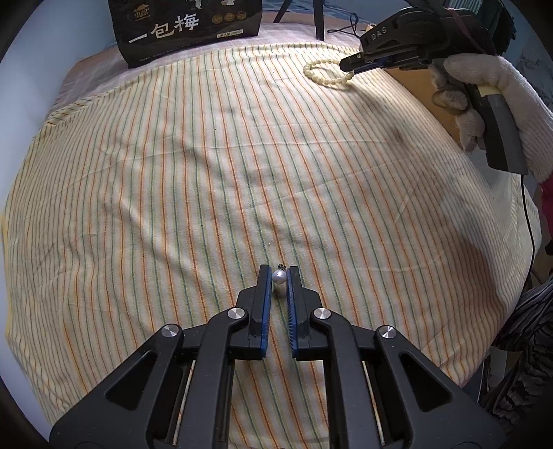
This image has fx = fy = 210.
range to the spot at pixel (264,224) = 14.0 centimetres.
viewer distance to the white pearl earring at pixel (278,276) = 12.0 centimetres.
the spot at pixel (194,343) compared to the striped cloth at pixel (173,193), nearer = The spot at pixel (194,343).
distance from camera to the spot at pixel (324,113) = 18.8 centimetres.
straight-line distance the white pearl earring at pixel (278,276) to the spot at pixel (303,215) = 4.7 centimetres.
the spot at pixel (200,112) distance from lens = 17.3 centimetres.
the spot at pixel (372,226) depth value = 14.8 centimetres.
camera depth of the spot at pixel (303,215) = 14.6 centimetres.
